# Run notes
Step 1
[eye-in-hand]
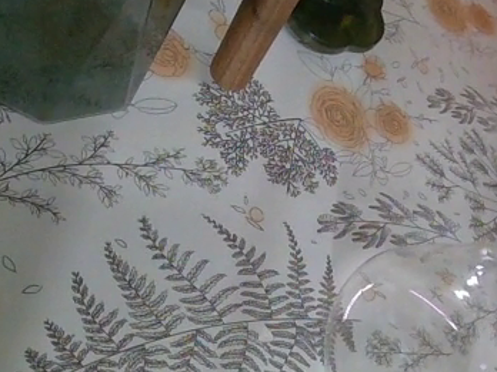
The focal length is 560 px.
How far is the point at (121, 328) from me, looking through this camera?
21.3 centimeters
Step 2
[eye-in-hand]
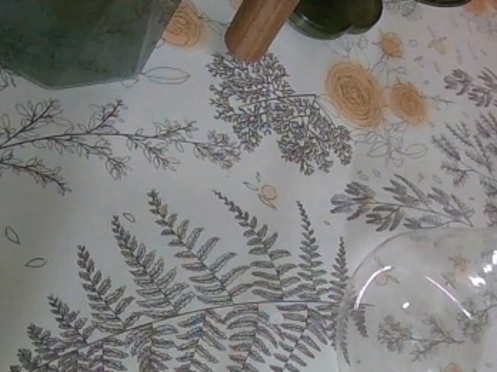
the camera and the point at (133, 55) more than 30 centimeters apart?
no
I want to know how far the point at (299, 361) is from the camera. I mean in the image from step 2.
23.1 centimeters
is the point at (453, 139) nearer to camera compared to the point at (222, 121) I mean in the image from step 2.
no
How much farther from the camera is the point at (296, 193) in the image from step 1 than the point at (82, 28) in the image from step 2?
8.7 centimeters
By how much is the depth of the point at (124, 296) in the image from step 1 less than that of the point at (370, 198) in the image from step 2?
6.9 centimeters
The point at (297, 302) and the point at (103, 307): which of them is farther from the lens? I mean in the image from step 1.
the point at (297, 302)
